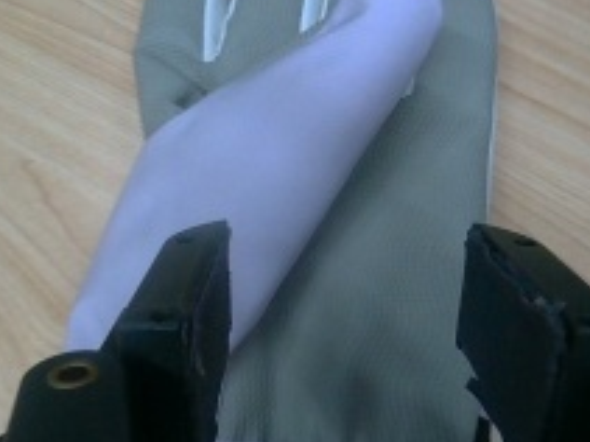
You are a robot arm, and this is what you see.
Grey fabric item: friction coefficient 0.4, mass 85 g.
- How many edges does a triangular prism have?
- Nine edges
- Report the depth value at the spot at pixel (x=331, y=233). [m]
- 0.155 m
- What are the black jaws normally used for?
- Grasping and holding objects
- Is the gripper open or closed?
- It is open
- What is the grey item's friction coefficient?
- The grey fabric item's friction coefficient is 0.4.
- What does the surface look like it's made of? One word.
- Wood
